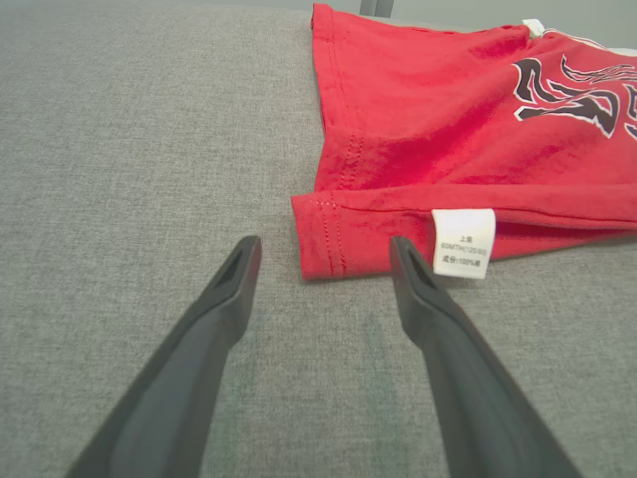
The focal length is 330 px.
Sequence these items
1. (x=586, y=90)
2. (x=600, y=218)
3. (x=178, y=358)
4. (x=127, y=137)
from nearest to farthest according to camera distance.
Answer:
(x=178, y=358)
(x=600, y=218)
(x=127, y=137)
(x=586, y=90)

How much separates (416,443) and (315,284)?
0.068 m

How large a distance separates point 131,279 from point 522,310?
0.165m

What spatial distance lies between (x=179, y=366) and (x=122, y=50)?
26.8cm

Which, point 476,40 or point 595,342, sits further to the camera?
point 476,40

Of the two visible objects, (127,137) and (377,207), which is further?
(127,137)

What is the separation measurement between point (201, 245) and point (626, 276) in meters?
0.202

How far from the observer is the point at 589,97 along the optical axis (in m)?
0.207

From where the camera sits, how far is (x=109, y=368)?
0.373 feet

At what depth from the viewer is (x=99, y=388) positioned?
111 mm

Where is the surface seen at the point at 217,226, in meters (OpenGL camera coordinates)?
(-0.046, 0.006, -0.147)

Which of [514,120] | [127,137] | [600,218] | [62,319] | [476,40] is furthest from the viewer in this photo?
[476,40]

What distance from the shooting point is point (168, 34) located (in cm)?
25.8

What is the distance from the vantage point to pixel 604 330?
0.140m

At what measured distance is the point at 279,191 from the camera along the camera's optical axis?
0.529 feet

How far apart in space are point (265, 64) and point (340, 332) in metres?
0.202

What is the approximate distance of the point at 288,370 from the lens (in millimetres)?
120

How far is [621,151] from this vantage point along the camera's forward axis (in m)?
0.203

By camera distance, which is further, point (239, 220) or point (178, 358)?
point (239, 220)

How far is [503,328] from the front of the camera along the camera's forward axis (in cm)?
13.6

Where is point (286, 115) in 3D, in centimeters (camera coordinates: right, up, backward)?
(-2.0, 7.7, -19.7)

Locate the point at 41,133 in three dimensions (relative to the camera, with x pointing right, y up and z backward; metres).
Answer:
(-0.153, 0.058, -0.170)

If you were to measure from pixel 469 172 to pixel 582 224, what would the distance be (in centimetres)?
5.5
